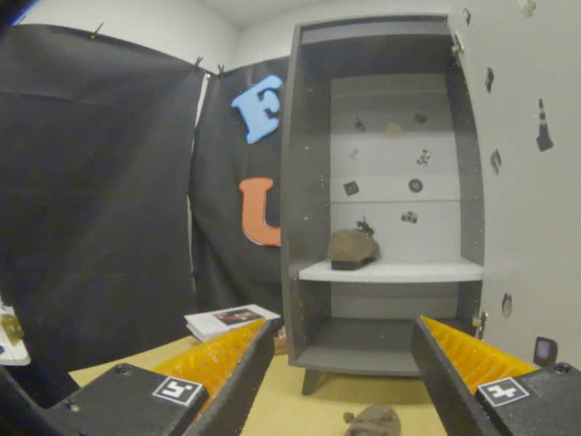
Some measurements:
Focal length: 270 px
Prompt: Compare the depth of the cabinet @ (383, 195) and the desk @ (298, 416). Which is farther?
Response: The cabinet.

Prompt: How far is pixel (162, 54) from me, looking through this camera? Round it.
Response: 0.99 m.

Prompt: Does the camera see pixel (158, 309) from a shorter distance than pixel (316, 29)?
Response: No.

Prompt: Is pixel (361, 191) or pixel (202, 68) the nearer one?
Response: Pixel (361, 191).

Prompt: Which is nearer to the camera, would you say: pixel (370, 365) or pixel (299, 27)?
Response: Pixel (370, 365).

